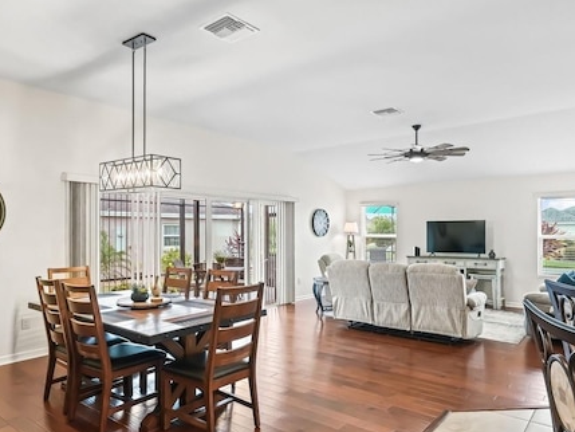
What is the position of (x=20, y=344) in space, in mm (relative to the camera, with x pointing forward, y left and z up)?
(4506, 2825, -1363)

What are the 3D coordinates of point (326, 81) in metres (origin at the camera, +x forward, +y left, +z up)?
(4.56, -0.40, 1.38)

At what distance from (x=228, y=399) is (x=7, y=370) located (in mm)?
2512

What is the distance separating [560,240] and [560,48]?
476 centimetres

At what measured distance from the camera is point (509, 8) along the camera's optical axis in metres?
3.09

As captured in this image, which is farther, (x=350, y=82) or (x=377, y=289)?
(x=377, y=289)

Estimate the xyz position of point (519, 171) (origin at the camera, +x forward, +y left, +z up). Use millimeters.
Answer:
(7696, -4136, 785)

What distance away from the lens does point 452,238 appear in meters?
8.38

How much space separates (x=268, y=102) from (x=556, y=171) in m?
5.35

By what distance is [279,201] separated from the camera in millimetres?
7949

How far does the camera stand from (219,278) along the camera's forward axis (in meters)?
4.74

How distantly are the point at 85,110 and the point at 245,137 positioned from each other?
254 centimetres

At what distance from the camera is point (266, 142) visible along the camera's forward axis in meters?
7.45

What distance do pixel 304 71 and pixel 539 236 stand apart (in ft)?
18.7

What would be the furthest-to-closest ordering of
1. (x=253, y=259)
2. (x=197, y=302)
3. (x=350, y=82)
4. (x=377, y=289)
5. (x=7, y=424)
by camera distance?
(x=253, y=259) → (x=377, y=289) → (x=350, y=82) → (x=197, y=302) → (x=7, y=424)

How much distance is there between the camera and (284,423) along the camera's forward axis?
298 cm

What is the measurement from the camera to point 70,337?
3029 millimetres

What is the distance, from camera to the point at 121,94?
4.98 m

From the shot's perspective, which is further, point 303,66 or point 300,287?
point 300,287

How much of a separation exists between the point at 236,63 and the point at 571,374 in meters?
3.73

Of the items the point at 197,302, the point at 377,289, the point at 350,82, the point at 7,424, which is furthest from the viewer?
the point at 377,289

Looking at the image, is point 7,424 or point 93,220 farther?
point 93,220

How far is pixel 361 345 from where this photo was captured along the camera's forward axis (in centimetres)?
505
